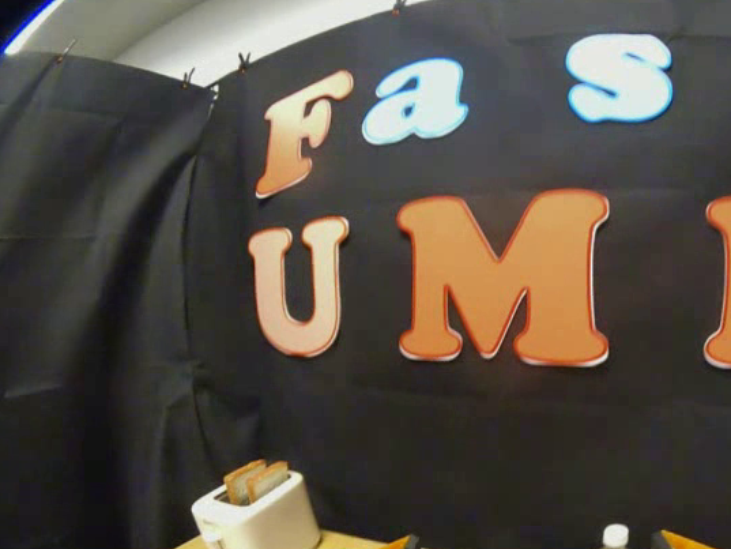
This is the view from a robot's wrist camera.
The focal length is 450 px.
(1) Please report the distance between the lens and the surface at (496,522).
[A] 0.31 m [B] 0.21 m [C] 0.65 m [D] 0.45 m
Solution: [C]
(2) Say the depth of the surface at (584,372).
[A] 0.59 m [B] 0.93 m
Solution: [A]
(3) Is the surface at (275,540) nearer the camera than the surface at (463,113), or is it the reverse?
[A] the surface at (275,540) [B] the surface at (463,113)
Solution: [A]
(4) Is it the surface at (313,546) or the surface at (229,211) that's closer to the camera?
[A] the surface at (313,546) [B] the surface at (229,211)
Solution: [A]
